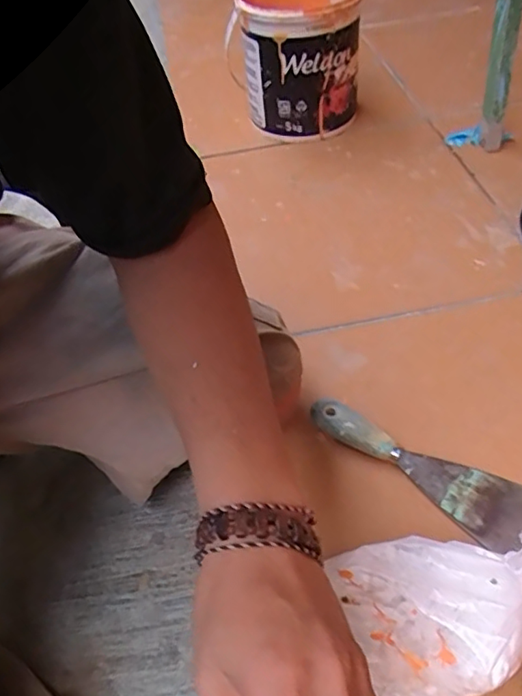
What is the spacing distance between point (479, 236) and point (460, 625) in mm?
479

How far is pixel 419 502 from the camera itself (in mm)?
460

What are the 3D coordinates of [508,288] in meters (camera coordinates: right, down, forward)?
(0.280, -0.068, 0.615)

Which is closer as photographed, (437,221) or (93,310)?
(93,310)

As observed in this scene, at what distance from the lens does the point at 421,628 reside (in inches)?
13.81

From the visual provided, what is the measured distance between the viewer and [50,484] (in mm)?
555

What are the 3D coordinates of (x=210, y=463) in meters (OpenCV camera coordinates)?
(-0.025, 0.057, 0.267)

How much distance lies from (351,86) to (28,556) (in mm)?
781

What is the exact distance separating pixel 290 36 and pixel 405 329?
0.471 m

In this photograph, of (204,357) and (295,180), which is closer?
(204,357)

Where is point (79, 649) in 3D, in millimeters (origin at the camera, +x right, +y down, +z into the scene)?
(-145, 241, 437)

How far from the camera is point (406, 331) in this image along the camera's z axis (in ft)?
1.939

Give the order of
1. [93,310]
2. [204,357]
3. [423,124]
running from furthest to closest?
[423,124] > [93,310] > [204,357]

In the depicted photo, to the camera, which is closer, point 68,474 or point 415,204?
point 68,474

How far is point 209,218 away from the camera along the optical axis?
346 millimetres

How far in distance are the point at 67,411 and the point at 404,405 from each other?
30.8 centimetres

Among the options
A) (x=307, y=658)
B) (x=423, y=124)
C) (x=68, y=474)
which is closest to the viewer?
(x=307, y=658)

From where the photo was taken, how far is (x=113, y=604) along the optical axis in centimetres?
45.0

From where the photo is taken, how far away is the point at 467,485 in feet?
1.510

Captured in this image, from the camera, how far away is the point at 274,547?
241 mm

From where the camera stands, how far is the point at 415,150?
0.837 m

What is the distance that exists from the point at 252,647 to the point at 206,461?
0.294 feet

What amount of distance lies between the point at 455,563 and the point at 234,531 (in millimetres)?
203
